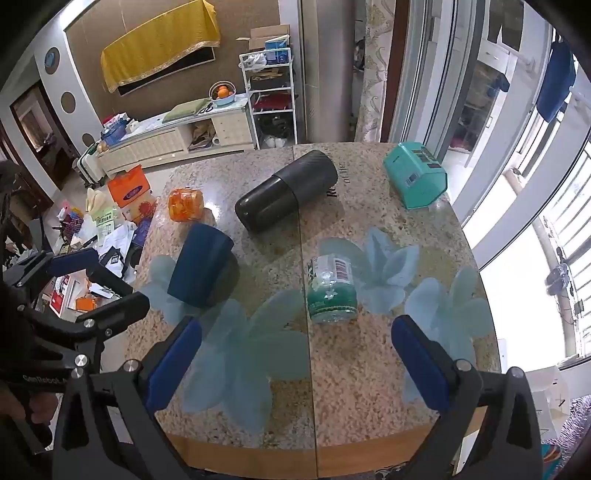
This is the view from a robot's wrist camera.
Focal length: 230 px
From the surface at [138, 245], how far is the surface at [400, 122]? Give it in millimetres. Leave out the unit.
1731
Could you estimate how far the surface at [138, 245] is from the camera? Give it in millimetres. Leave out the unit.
723
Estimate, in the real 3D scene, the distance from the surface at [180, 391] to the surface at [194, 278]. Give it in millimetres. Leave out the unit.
180
